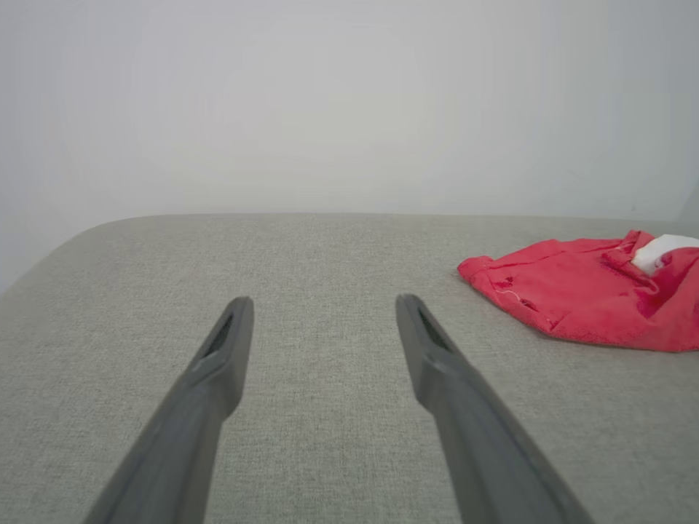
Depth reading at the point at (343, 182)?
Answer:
about 62.3cm
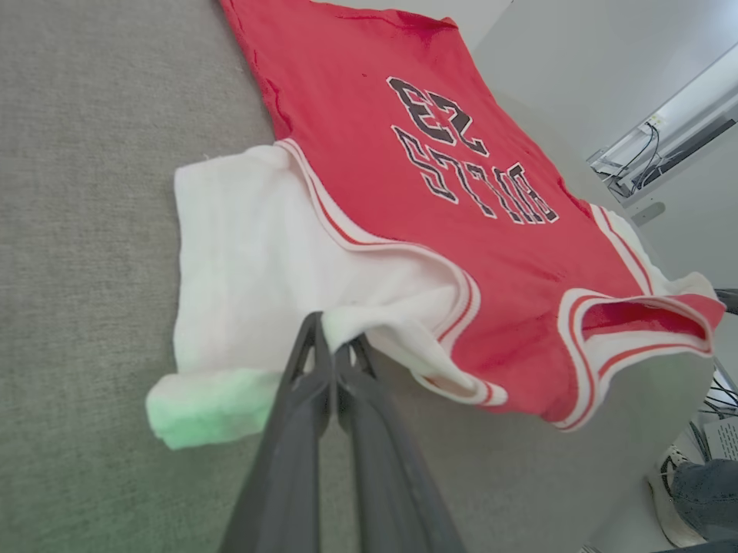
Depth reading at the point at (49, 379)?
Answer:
about 10.5cm
